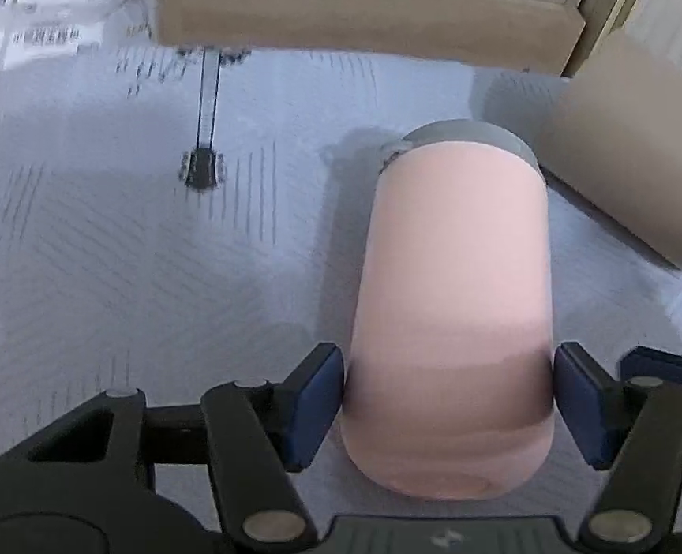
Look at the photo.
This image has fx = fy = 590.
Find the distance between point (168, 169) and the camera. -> about 0.233 m
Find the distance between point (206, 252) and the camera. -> about 0.216 m
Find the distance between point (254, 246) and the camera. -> about 0.220 m
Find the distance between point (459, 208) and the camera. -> about 0.159 m
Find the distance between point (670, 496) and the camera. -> about 0.061 m
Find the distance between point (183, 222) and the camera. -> about 0.221 m
